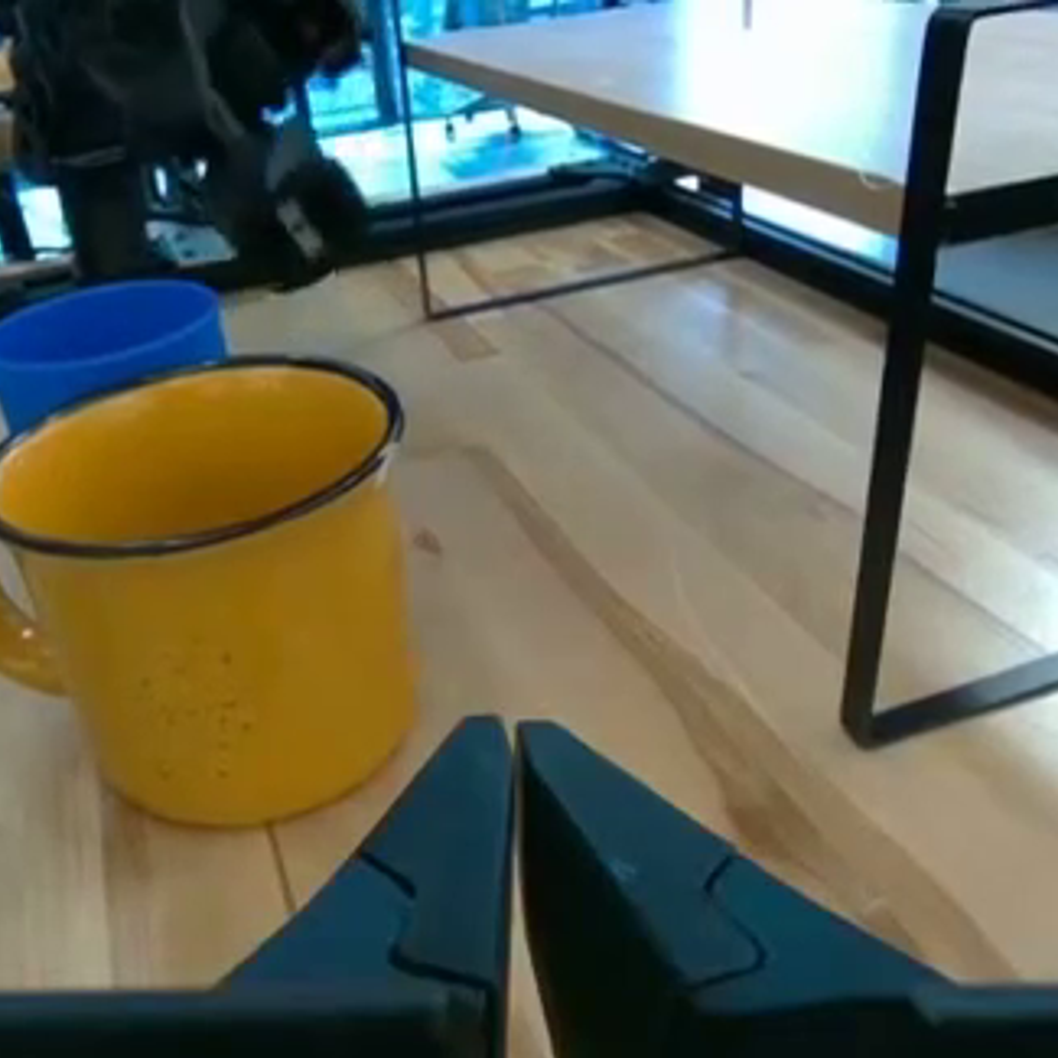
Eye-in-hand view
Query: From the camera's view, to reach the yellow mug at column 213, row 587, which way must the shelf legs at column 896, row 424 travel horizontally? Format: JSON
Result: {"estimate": "left"}
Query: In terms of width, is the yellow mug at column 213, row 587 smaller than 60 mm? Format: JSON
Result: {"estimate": false}
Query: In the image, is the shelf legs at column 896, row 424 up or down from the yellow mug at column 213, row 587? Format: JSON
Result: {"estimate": "up"}
